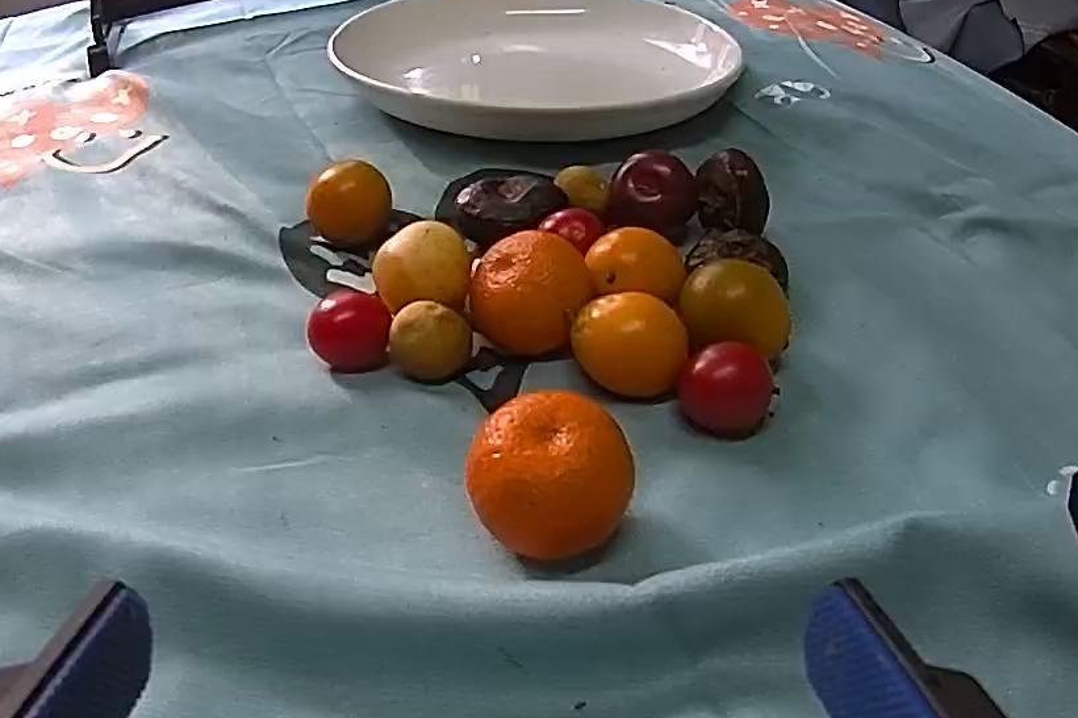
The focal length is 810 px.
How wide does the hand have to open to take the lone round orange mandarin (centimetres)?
4.6

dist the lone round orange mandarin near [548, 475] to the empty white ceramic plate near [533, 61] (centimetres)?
38.8

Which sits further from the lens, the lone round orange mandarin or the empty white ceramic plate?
empty white ceramic plate

